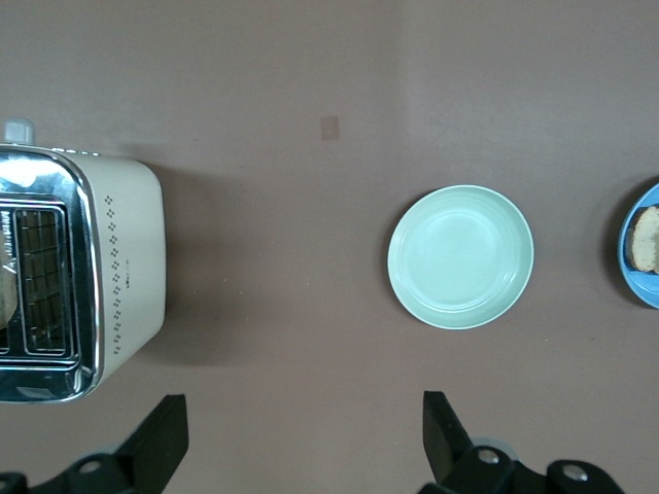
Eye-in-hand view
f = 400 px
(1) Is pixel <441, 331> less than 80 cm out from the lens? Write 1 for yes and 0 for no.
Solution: 1
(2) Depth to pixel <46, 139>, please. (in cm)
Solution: About 52 cm
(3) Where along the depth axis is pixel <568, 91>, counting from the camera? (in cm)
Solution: About 52 cm
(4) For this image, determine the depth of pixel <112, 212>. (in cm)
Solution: About 39 cm
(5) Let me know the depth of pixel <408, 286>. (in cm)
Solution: About 55 cm
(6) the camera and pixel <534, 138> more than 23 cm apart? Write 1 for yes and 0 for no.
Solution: 1
